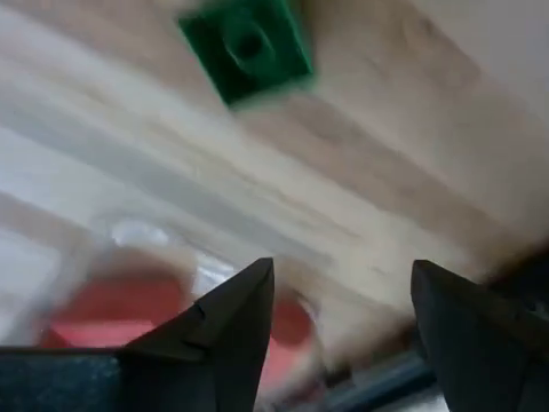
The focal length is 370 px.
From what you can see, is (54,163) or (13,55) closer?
(13,55)

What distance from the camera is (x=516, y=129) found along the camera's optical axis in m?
0.14

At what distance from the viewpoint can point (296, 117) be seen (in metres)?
0.15

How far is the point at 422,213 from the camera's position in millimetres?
177

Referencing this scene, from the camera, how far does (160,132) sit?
159 millimetres

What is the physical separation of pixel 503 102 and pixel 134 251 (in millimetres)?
195

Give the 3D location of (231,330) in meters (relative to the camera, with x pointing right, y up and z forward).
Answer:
(-0.008, -0.023, 0.068)

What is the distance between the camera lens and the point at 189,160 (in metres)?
0.17

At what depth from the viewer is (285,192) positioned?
0.575ft

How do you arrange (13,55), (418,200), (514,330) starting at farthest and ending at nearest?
(418,200)
(13,55)
(514,330)

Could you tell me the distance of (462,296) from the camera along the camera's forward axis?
0.07m

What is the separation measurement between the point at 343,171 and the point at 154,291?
0.425 ft

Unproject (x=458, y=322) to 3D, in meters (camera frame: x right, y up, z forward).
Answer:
(0.038, -0.024, 0.072)

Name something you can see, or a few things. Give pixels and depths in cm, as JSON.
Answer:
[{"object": "green block", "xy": [246, 42], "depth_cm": 10.8}]

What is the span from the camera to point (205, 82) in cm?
14.2

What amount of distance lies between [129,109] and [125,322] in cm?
11.6

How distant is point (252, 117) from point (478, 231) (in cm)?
12.8
